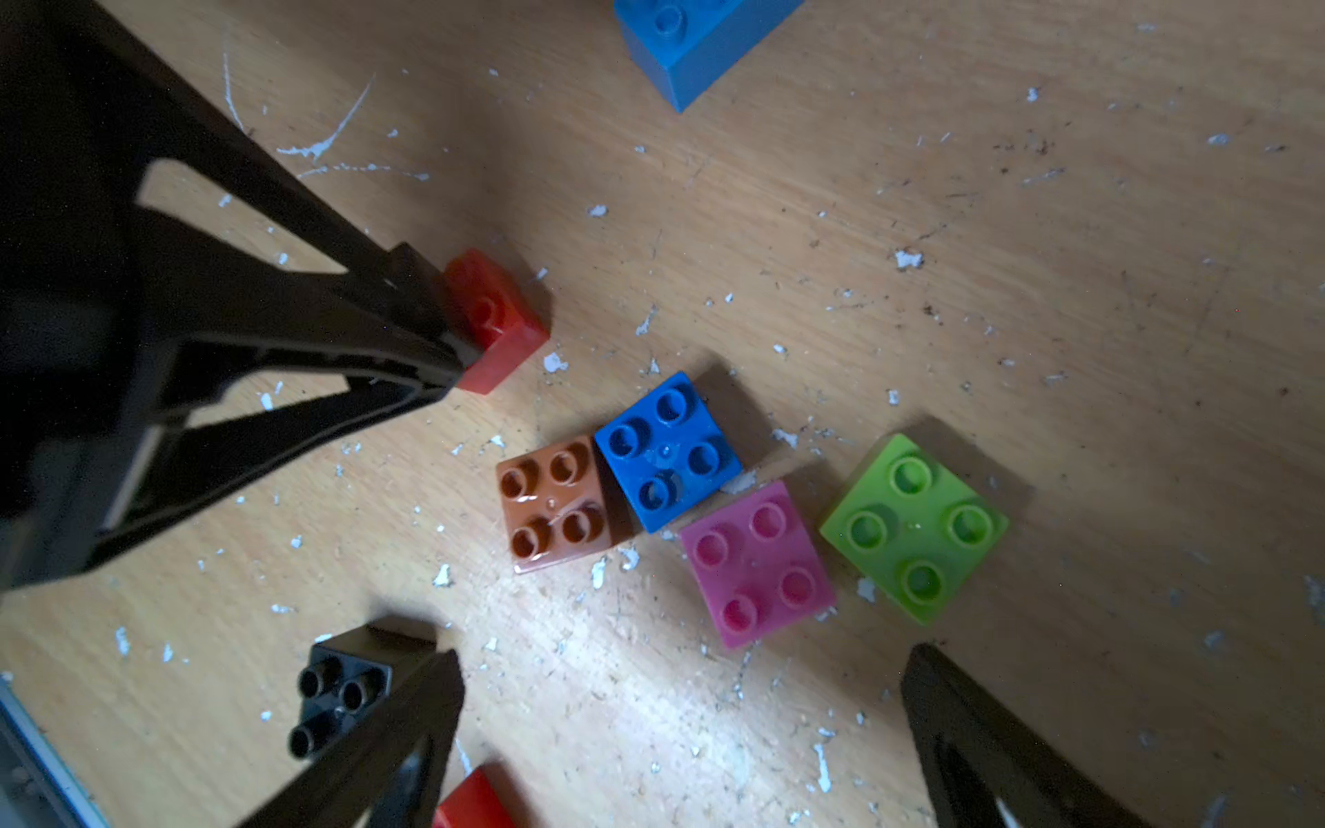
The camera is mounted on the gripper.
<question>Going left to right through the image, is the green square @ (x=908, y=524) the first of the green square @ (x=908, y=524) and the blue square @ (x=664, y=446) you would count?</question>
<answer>no</answer>
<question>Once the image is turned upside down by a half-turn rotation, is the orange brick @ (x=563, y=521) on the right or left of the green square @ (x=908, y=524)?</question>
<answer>right</answer>
